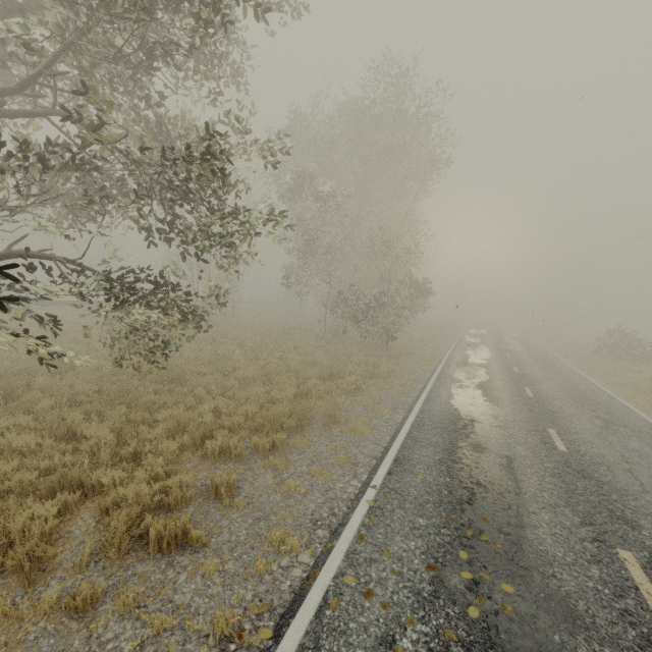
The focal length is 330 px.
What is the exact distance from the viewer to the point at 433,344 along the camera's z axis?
85.1 feet

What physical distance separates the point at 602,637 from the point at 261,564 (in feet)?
12.4

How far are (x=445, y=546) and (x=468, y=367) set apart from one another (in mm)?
13900

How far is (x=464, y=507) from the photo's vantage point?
5418 mm

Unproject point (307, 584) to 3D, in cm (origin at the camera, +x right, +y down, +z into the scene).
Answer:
(-22, 308, 389)

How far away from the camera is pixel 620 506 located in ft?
19.0

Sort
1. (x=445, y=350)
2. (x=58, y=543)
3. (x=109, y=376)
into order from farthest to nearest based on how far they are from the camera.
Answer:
(x=445, y=350) → (x=109, y=376) → (x=58, y=543)

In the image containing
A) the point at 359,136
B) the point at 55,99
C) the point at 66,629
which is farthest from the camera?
the point at 359,136

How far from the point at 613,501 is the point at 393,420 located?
4844mm

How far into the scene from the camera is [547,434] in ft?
28.9

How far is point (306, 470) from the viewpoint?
6539mm

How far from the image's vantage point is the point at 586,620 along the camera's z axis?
3.59 metres

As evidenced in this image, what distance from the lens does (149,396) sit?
8.88m

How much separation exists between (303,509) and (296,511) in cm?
11

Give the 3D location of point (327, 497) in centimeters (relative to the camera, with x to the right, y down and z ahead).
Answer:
(3, 302, 573)

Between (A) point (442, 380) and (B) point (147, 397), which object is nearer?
(B) point (147, 397)

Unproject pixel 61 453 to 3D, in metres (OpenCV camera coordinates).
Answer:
(-5.24, 2.54, 6.46)

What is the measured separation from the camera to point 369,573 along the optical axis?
4.05 m

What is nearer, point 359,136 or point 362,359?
point 362,359

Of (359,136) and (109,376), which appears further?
(359,136)

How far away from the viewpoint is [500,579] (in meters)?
4.05

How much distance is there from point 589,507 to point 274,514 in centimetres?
541
